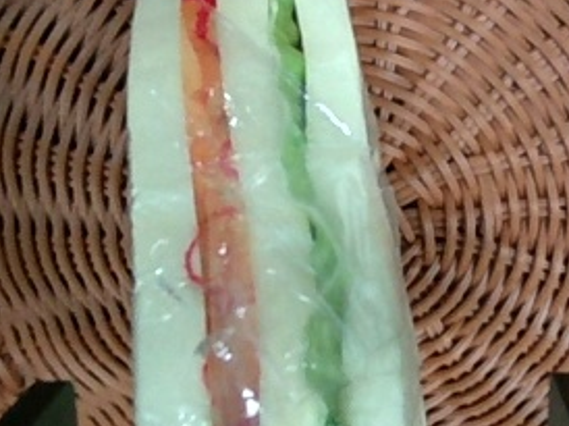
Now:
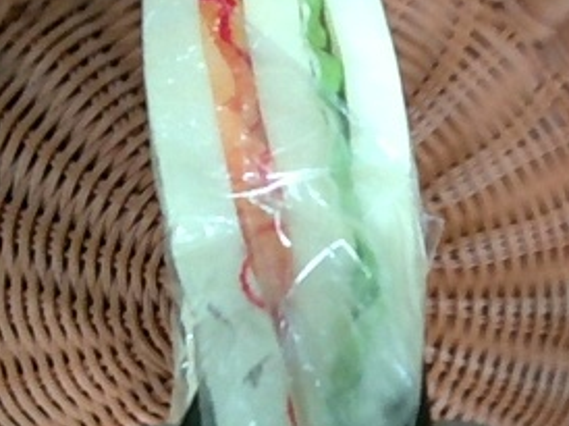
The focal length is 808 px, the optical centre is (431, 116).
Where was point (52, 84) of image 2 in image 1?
[84, 11]
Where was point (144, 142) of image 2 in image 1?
hidden
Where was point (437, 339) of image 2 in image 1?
[530, 247]
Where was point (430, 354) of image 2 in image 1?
[525, 263]
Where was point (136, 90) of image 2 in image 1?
hidden
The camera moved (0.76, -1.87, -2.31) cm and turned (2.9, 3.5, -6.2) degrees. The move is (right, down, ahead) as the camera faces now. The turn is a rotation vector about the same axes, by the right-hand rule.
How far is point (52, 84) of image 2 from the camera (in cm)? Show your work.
Same point in image 1: (84, 11)
Lens distortion: small
Corrected for the turn = (84, 11) rotated by (-2.9, -3.5, 6.2) degrees = (38, 10)
Parallax in y = 10 − 84 = -74 px
Pixels from centre = 10 − 116 = -106 px
Depth = (focal length × move down − pixels from centre × move ahead) / parallax = (808 × (-1.87) − (-106) × (-2.31)) / (-74) = (-1510.96 − 244.86) / (-74) = -1755.82 / (-74) = 23.7 cm
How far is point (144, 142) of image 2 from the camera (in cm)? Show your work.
Same point in image 1: hidden, so can't triangulate
Estimated depth ≈ 23.6 cm
